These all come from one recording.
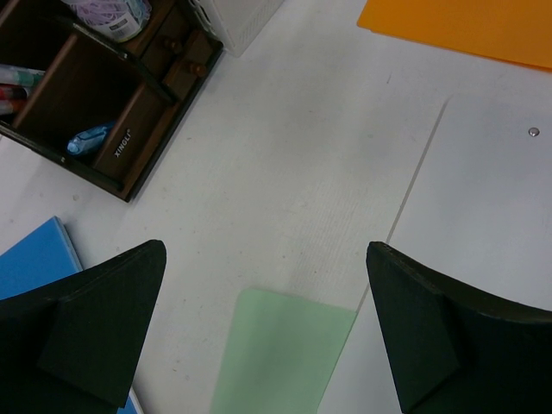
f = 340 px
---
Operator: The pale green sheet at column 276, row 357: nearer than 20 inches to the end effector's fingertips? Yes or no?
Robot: Yes.
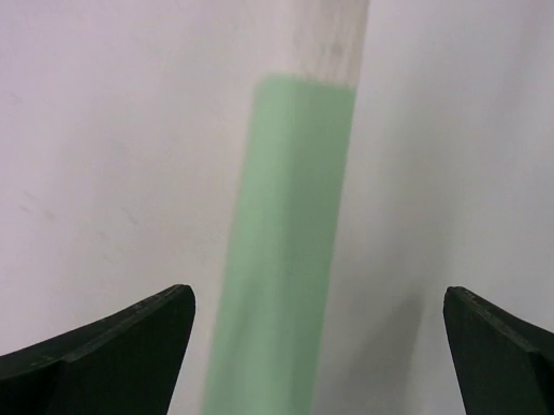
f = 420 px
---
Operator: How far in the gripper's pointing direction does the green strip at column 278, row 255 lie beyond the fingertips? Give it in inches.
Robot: 2.6 inches.
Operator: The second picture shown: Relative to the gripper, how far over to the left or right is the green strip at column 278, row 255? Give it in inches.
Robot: 1.0 inches left.
